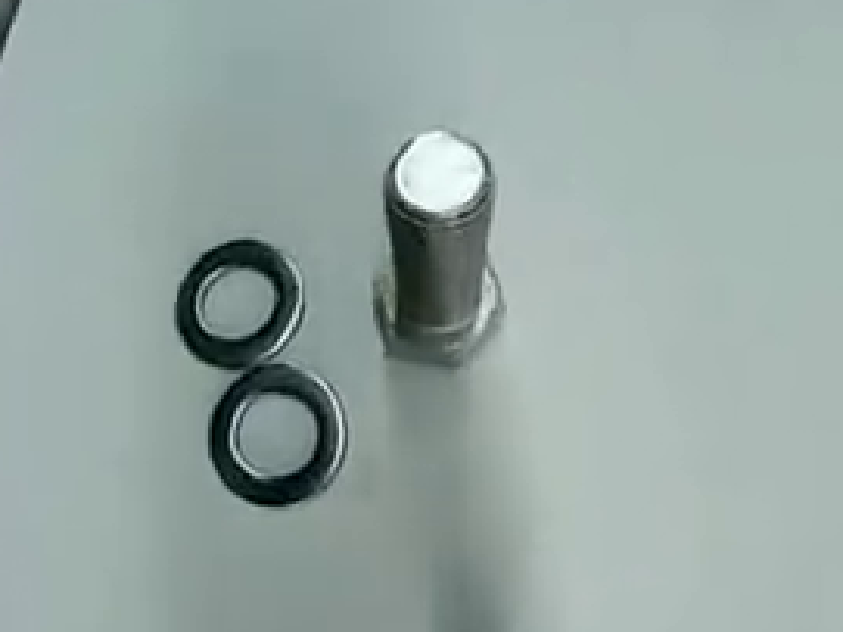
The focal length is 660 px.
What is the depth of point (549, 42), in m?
0.195
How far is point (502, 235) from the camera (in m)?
0.176
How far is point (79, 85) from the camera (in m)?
0.185
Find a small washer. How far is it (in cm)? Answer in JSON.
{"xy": [228, 353], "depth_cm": 16.4}
